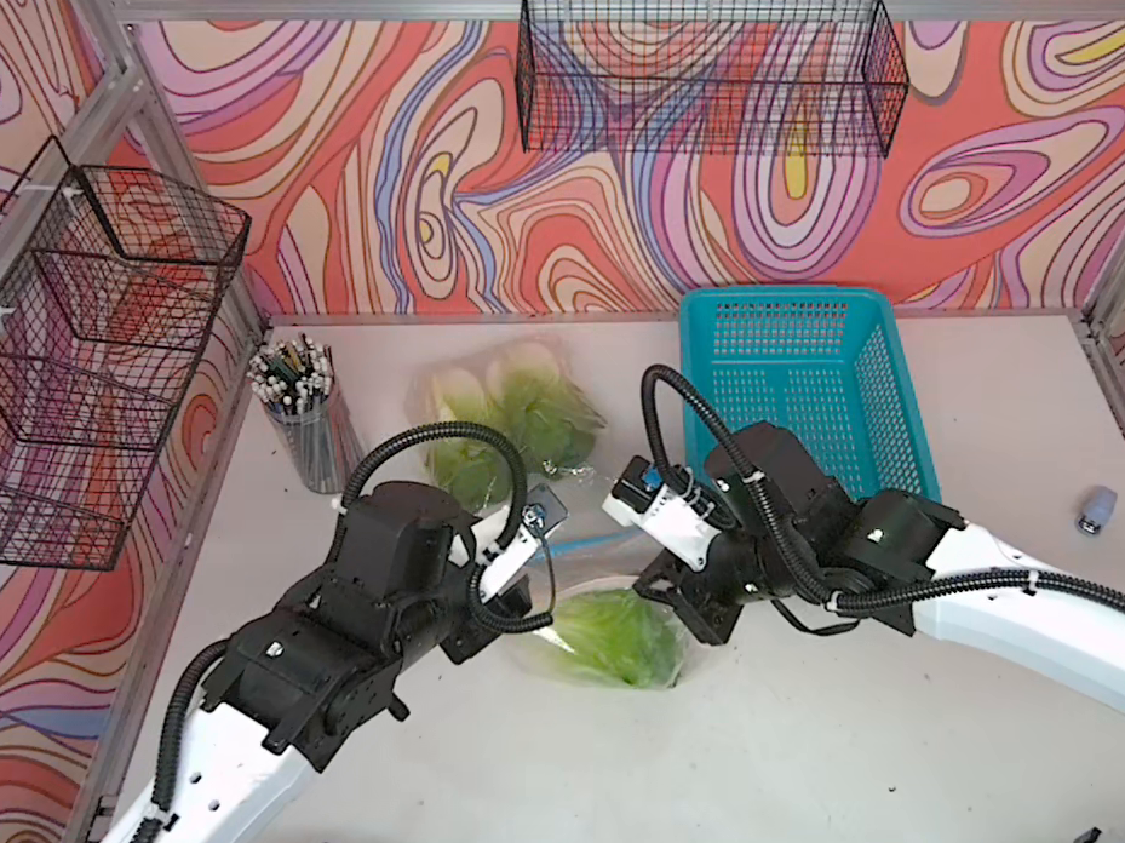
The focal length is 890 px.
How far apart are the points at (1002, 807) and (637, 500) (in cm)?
48.8
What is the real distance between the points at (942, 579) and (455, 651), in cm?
35.6
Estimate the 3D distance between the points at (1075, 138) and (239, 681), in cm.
104.7
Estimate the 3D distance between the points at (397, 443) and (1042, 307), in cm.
104.6
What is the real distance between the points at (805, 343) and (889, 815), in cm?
56.9
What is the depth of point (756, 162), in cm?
109.3
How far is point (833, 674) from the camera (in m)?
0.909
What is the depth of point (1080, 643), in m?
0.486
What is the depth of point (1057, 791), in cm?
83.5
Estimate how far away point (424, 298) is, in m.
1.237
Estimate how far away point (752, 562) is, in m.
0.644
